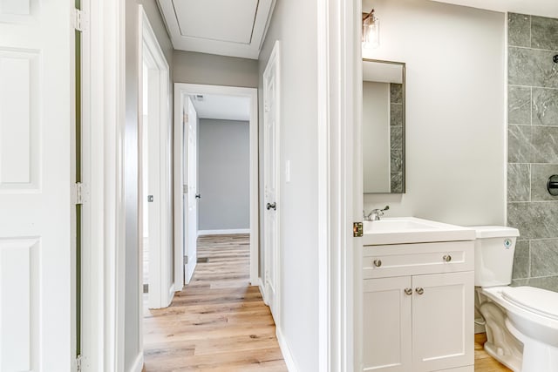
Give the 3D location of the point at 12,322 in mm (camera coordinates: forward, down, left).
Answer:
(1049, 542, 1056)

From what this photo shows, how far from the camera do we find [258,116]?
2.78 metres

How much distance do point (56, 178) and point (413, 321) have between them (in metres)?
1.81

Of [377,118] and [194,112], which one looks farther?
[194,112]

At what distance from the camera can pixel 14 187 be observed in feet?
3.47

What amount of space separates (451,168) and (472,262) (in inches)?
29.3

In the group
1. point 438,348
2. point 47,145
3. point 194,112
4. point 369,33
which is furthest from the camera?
point 194,112

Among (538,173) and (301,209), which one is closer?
(301,209)

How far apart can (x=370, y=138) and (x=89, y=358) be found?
1.95 m

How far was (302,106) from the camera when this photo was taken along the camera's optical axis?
1.33 metres

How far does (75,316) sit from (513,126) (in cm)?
292

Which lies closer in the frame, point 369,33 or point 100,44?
point 100,44

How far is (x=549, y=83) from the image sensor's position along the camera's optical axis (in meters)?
2.01

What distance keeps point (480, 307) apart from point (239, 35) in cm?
285

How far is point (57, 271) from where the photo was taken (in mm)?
1081

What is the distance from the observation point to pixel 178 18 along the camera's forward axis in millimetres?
2146

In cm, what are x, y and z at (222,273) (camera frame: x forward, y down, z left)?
(316, 105, 67)

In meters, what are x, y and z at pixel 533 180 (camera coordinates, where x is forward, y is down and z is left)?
(1.99, -0.04, -1.91)

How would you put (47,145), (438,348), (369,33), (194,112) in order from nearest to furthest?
1. (47,145)
2. (438,348)
3. (369,33)
4. (194,112)

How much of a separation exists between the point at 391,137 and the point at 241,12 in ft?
4.90

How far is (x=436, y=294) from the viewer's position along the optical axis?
142cm

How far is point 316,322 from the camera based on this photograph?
115 centimetres

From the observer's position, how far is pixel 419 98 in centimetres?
189
